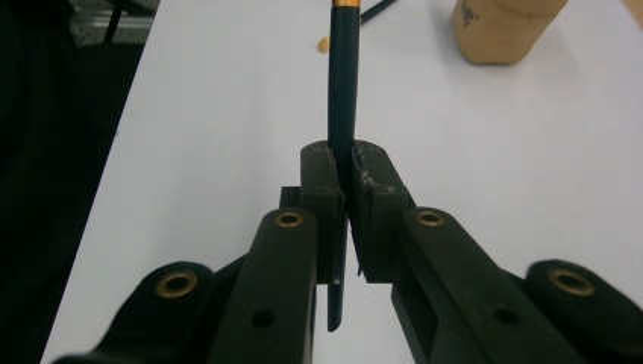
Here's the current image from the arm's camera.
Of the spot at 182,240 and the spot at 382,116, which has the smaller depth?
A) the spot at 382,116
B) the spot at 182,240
B
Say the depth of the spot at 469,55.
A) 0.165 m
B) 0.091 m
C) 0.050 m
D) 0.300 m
D
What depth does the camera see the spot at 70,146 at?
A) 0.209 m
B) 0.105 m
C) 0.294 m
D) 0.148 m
C
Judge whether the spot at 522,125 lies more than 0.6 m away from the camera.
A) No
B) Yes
A
